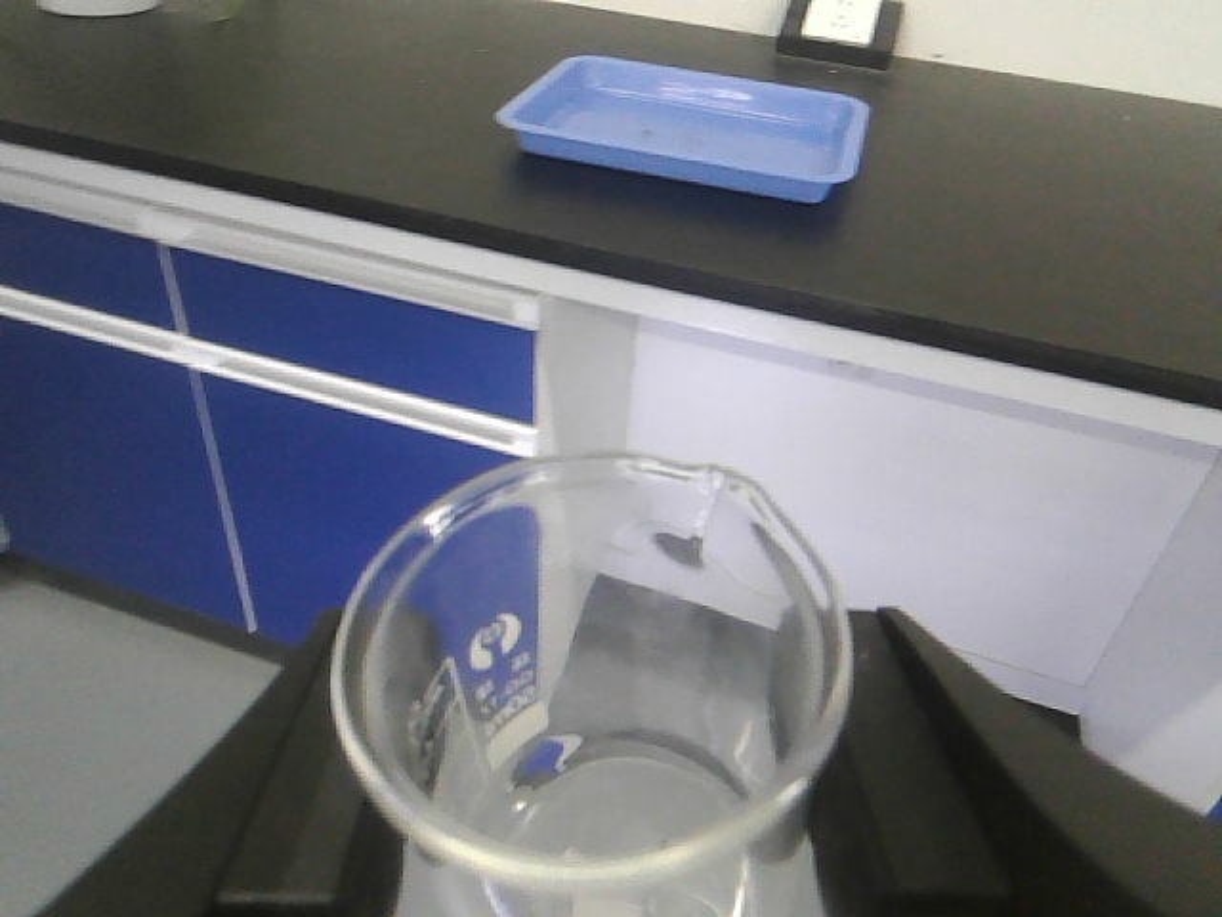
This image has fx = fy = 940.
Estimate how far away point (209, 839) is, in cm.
7.6
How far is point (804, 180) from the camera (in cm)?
81.1
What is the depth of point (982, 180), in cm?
91.9
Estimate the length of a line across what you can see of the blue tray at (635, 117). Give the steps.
True span ≈ 32.9 cm
Edges: (515, 98), (860, 154)
Apparent span = √((860 - 515)² + (154 - 98)²) = 350 px
